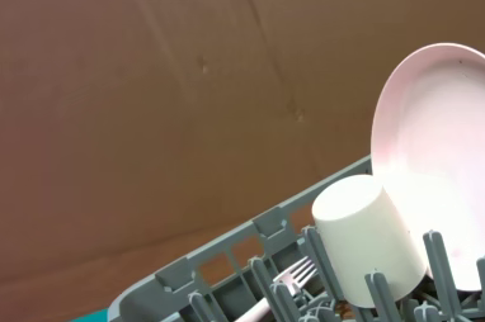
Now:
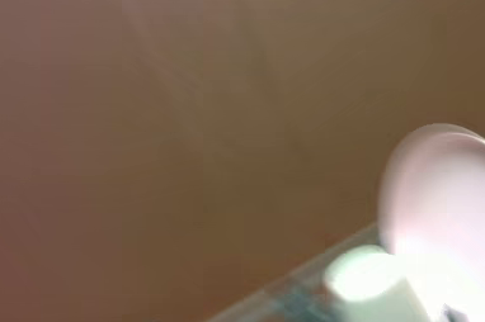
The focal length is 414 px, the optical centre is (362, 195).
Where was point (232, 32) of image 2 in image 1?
out of view
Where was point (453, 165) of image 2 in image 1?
[443, 80]
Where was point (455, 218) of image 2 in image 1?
[440, 140]
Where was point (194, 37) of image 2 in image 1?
out of view
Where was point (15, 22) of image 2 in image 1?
out of view
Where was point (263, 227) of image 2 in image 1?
[238, 152]
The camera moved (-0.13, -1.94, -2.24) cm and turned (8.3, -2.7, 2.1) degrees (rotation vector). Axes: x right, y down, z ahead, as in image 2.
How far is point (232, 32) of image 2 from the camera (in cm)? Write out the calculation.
In image 1: out of view, so can't triangulate
Depth by eye ≈ 56.7 cm
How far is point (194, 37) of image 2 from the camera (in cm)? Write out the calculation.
In image 1: out of view, so can't triangulate
Depth by eye ≈ 57.4 cm
